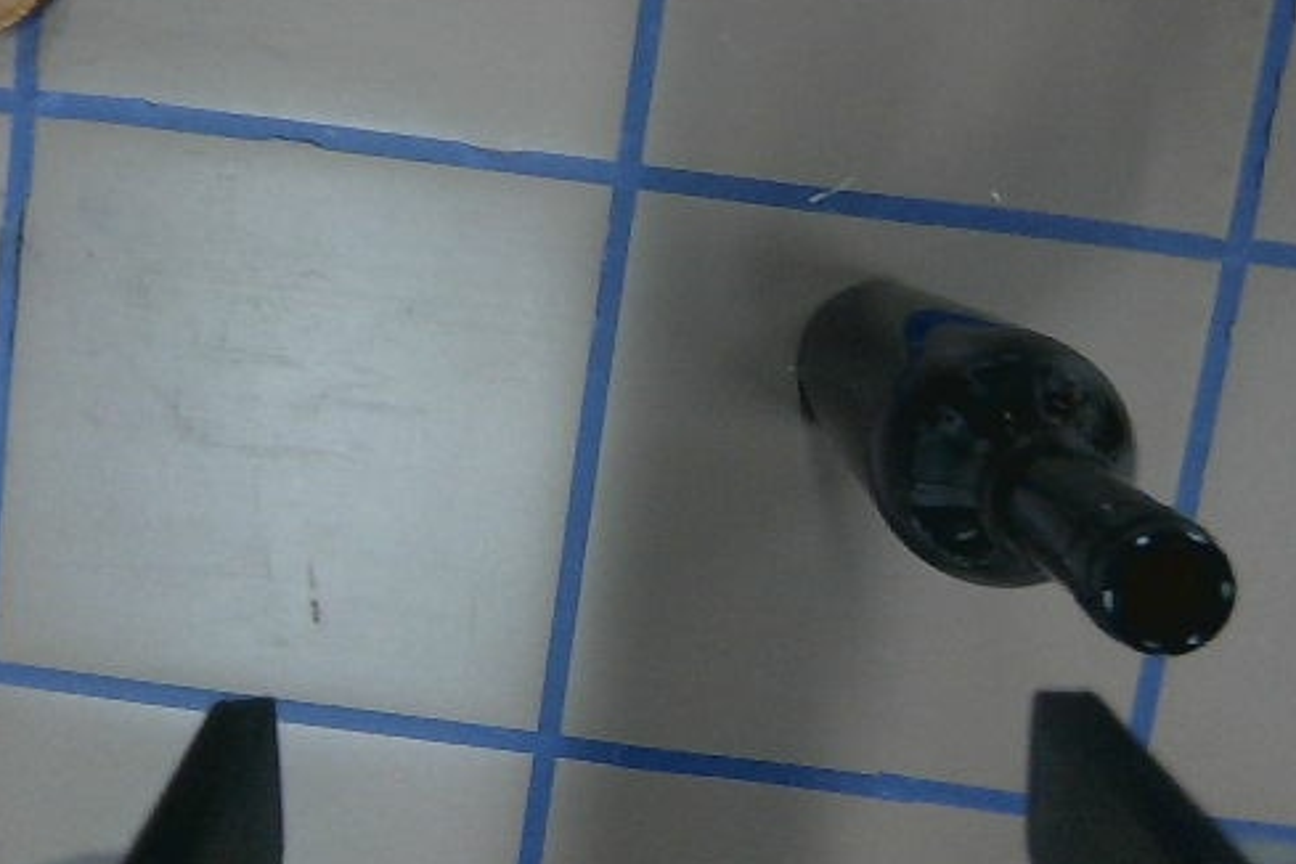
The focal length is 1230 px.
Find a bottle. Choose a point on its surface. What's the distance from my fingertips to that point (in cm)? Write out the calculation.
Where the fingertips would meet: at (645, 722), depth: about 16.0 cm
Bottle: at (987, 438), depth: about 31.9 cm
Ahead = object depth - fingertip depth = 31.9 - 16.0 = 15.9 cm
Right of the fingertips: about 10.0 cm
Down from the fingertips: about -1.6 cm
Straight-line distance = sqrt(ahead^2 + right^2 + down^2) = sqrt(15.9^2 + 10.0^2 + (-1.6)^2) = 18.9 cm
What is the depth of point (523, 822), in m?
0.51
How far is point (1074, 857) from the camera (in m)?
0.13
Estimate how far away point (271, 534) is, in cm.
50.2
